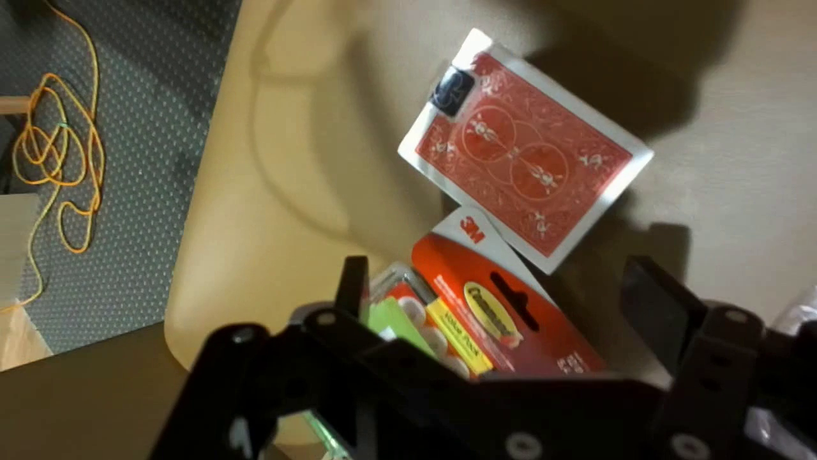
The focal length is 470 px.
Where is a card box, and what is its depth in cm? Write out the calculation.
Location: (523, 150)
Edges: (478, 206), (564, 89)
Size in the image = √((564 − 478)² + (206 − 89)²) = 145 px
Physical size ≈ 6.2 cm
Depth = focal length × physical size ÷ size in the image = 470 × 6.2 ÷ 145 = 20.1 cm
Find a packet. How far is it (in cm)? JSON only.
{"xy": [505, 306], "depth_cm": 21.9}
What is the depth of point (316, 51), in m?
0.30
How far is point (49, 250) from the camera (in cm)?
144.0
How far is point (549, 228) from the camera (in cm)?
20.7
